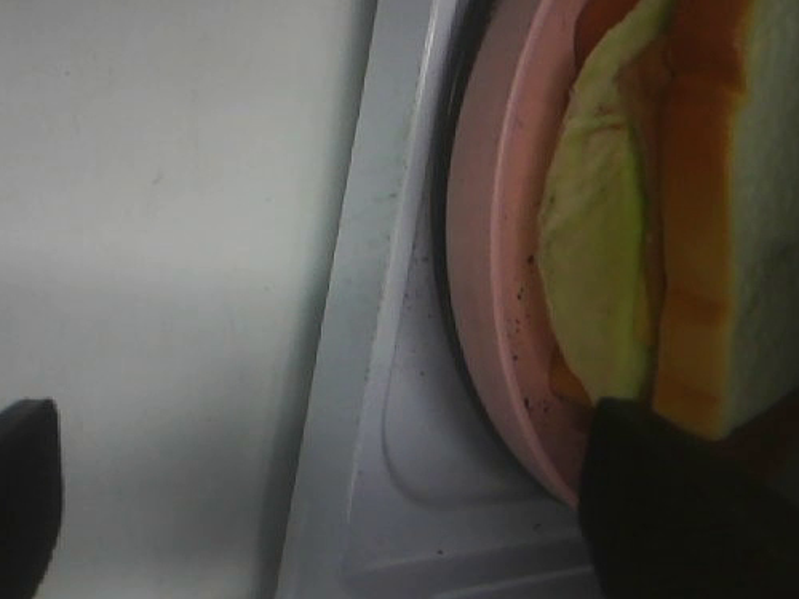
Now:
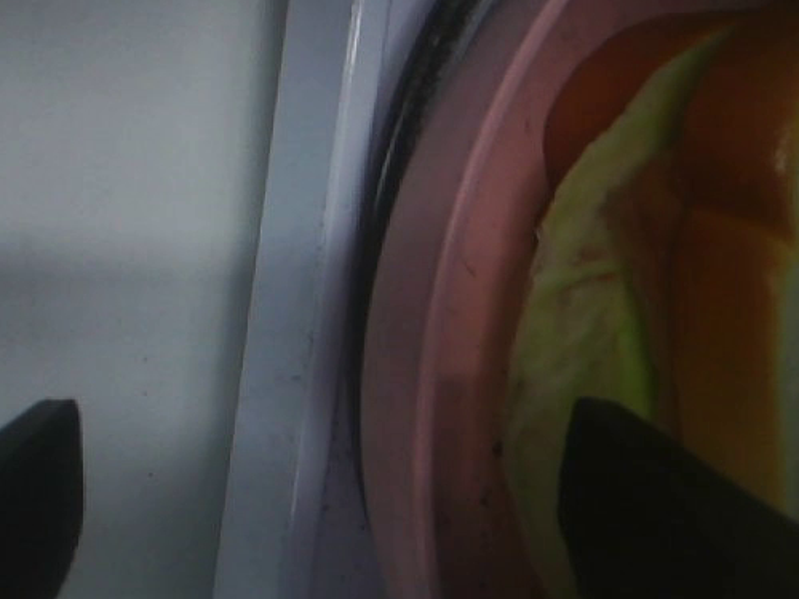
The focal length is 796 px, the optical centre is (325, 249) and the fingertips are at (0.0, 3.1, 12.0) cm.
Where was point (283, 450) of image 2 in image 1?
[379, 247]
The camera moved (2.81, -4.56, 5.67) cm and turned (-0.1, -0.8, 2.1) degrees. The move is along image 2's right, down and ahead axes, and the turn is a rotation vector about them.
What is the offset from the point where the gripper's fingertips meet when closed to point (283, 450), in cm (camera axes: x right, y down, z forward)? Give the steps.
In image 1: (379, 247)
Lens distortion: small
Corrected for the turn = (379, 247) rotated by (0.1, 0.8, -2.1) degrees = (390, 243)
Disparity in y = 243 - 450 = -207 px
Pixels from centre = 243 - 249 = -6 px
Depth = (focal length * move down - pixels from centre * move ahead) / disparity = (796 * (-4.56) - (-6) * 5.67) / (-207) = (-3629.76 - (-34.02)) / (-207) = -3595.74 / (-207) = 17.4 cm
Right of the camera = (x - centre x) * depth / focal length = (283 - 325) * 17.4 / 796 = -0.9 cm
Down from the camera = (y - centre y) * depth / focal length = (450 - 249) * 17.4 / 796 = 4.4 cm
From the fingertips = (right, down, depth) - fingertips = (-0.9, 4.4, 17.4) - (0.0, 3.1, 12.0) = (-0.9, 1.3, 5.4) cm
Between the fingers? no
